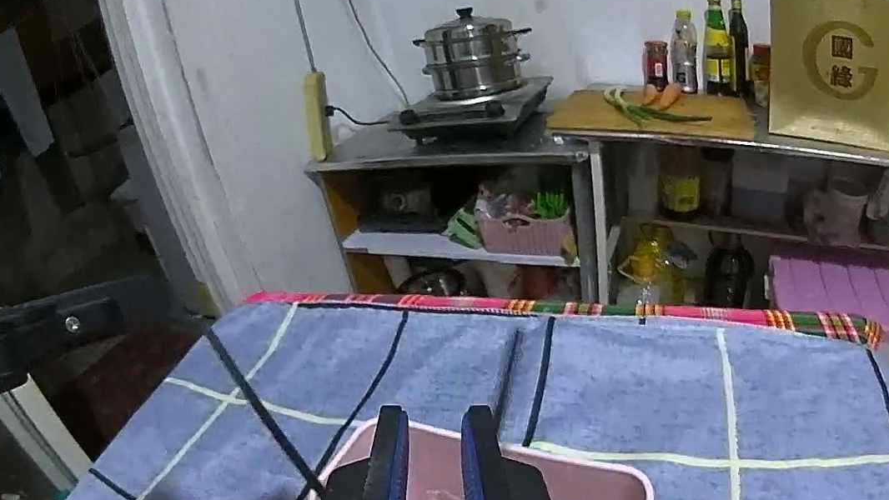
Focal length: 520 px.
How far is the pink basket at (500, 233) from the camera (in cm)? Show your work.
Physical span ≈ 21.8 cm
Edges: (481, 238), (570, 232)
Span in the image = √((570 − 481)² + (238 − 232)²) = 89 px
Distance = focal length × physical span ÷ span in the image = 520 × 21.8 ÷ 89 = 127.4 cm
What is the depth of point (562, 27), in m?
1.28
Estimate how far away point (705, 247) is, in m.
1.34
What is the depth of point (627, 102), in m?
0.99
